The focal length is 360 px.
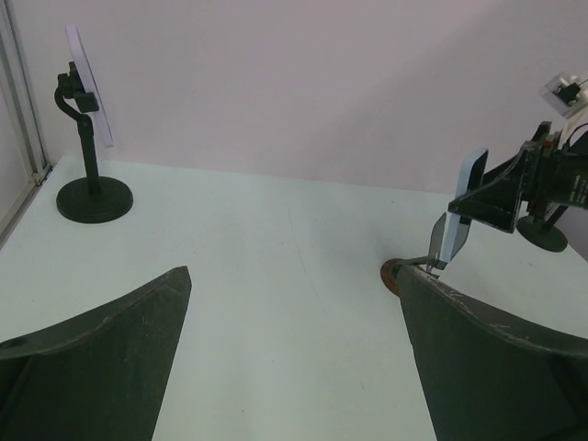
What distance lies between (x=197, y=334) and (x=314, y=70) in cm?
48.6

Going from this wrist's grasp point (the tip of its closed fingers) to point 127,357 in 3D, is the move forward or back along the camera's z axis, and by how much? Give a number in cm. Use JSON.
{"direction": "back", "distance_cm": 5.2}

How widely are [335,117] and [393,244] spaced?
27.5cm

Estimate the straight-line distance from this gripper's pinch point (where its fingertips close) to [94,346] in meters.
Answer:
0.08

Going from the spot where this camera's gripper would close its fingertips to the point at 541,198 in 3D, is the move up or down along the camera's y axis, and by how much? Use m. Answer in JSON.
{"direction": "up", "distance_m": 0.044}

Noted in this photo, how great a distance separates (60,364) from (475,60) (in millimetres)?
797

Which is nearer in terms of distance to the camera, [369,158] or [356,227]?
[356,227]

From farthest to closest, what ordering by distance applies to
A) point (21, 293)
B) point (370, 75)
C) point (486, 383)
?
point (370, 75) → point (21, 293) → point (486, 383)

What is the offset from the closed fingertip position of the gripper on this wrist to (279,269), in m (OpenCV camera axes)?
(-0.026, 0.056, 0.425)

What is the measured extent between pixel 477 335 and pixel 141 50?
656 mm

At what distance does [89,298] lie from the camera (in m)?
0.46

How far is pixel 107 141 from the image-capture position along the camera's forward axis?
515 millimetres

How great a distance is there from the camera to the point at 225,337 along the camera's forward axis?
46.2 cm

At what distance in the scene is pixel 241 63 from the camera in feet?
2.03

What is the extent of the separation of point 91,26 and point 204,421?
58.4 cm

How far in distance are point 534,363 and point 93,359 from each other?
0.09 m

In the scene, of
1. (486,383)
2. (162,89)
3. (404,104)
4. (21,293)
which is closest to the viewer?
(486,383)

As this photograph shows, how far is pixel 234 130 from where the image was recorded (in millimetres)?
695

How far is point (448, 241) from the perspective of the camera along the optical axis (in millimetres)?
479

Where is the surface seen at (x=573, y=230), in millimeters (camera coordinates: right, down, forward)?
(699, 17, 897)

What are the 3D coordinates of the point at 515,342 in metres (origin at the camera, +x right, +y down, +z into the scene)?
(0.044, 0.024, 0.072)

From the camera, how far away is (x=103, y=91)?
61.1cm

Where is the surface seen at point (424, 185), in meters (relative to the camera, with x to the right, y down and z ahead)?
(0.308, -0.093, 0.863)

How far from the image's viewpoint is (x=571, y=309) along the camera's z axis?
658mm

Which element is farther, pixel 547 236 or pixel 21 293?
pixel 547 236

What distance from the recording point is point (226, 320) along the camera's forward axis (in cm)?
48.1

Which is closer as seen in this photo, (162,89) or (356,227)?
(162,89)
